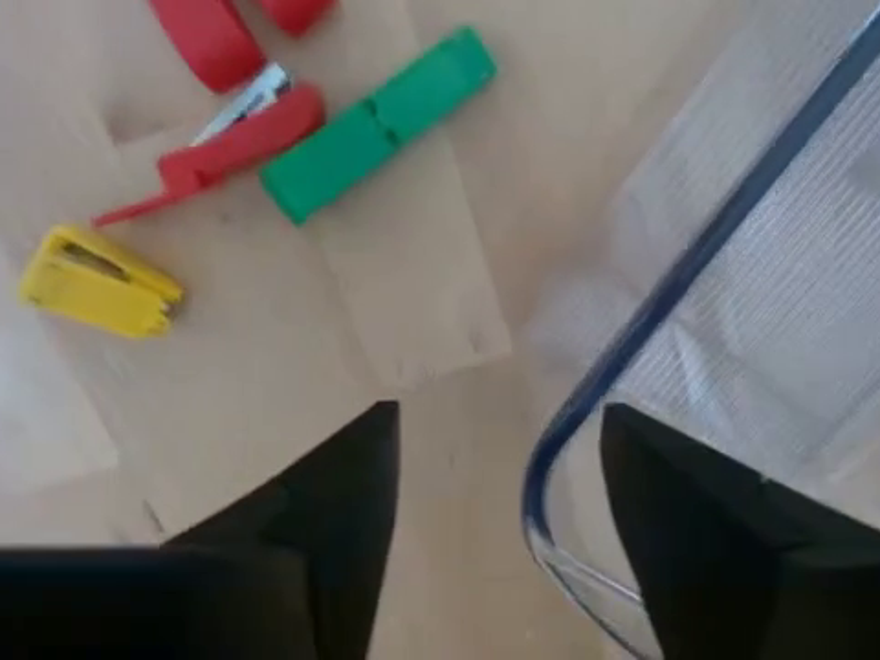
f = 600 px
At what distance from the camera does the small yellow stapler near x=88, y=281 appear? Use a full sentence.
The z-distance from the camera to the small yellow stapler near x=88, y=281 is 6.6 inches.
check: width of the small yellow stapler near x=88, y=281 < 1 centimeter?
Nope.
